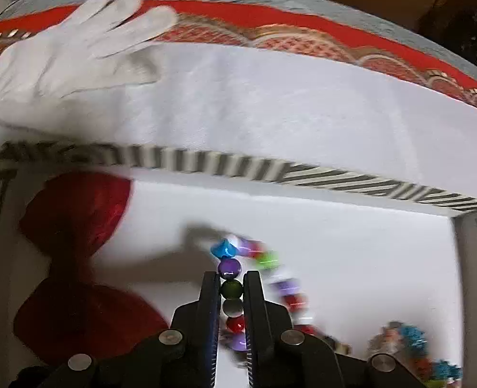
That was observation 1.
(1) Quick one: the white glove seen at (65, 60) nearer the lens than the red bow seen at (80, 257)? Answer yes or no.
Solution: no
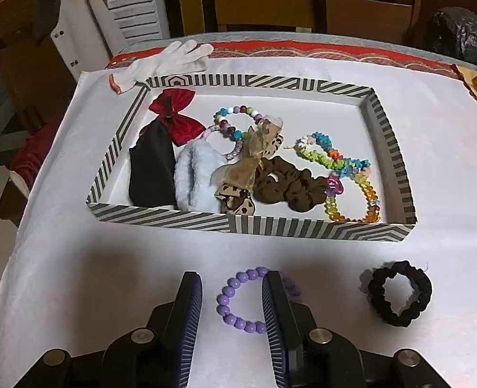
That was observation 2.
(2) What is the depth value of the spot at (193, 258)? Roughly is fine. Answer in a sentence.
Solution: In this image, the depth of the spot at (193, 258) is roughly 27 centimeters.
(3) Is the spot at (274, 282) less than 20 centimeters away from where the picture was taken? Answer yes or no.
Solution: yes
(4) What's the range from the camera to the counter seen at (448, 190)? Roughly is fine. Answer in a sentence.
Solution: The counter seen at (448, 190) appears at a camera distance of 31 centimeters.
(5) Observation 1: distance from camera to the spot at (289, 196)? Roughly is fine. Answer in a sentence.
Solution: The spot at (289, 196) lies at roughly 17 centimeters from the camera.
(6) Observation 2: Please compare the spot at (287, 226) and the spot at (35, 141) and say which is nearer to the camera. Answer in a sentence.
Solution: Looking at the spot at (287, 226) and the spot at (35, 141), the camera sits closer to the spot at (287, 226).
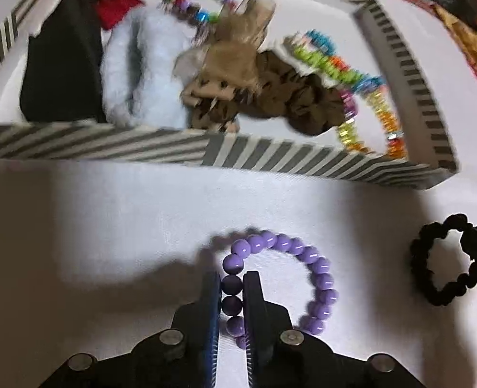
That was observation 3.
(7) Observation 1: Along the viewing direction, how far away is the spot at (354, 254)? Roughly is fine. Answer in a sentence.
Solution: The picture puts the spot at (354, 254) at a depth of 17 centimeters.
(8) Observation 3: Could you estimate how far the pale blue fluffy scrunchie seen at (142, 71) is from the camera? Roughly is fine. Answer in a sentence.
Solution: As far as I can tell, the pale blue fluffy scrunchie seen at (142, 71) is 12 centimeters from the camera.
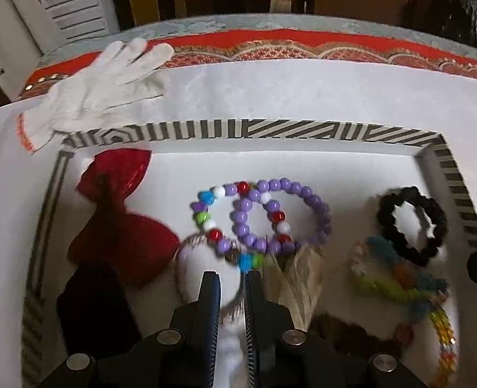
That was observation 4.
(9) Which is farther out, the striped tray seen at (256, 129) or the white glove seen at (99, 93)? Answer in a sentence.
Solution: Ranking the striped tray seen at (256, 129) and the white glove seen at (99, 93) by depth, the farther comes out as the white glove.
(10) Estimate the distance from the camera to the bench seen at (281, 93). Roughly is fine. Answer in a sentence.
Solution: In this image, the depth of the bench seen at (281, 93) is roughly 28 centimeters.
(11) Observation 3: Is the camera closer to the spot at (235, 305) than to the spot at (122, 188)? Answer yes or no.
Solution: yes
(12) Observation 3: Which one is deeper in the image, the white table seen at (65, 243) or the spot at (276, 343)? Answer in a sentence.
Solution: Between the white table seen at (65, 243) and the spot at (276, 343), the one that lies farther from the camera is the white table seen at (65, 243).
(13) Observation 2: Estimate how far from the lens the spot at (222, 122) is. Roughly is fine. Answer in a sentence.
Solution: Relative to the camera, the spot at (222, 122) sits at a depth of 36 centimeters.
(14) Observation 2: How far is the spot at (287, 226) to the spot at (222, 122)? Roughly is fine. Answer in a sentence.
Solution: In the real scene, the spot at (287, 226) and the spot at (222, 122) are separated by 16 centimeters, point to point.
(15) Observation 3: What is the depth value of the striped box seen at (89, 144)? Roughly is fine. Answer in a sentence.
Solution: Looking through the camera, the striped box seen at (89, 144) is about 13 centimeters away.
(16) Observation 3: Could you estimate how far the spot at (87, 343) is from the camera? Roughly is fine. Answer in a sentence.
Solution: The camera sees the spot at (87, 343) at a depth of 11 centimeters.
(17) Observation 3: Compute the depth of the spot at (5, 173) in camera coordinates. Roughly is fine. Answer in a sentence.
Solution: Measured from the camera, the spot at (5, 173) is 13 centimeters away.
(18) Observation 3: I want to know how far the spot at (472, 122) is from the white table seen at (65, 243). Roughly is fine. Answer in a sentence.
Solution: In the real scene, the spot at (472, 122) and the white table seen at (65, 243) are separated by 44 centimeters, point to point.
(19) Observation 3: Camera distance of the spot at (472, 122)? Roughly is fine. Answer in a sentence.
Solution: From where the picture was taken, the spot at (472, 122) is about 29 centimeters away.
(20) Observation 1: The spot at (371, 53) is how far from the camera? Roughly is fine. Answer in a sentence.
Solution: The picture puts the spot at (371, 53) at a depth of 26 centimeters.
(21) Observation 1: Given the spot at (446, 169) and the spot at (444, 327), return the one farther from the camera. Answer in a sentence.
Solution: Measured from the camera, the farther of the spot at (446, 169) and the spot at (444, 327) is the spot at (446, 169).
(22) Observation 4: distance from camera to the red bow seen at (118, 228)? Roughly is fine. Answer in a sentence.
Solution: Relative to the camera, the red bow seen at (118, 228) sits at a depth of 19 centimeters.
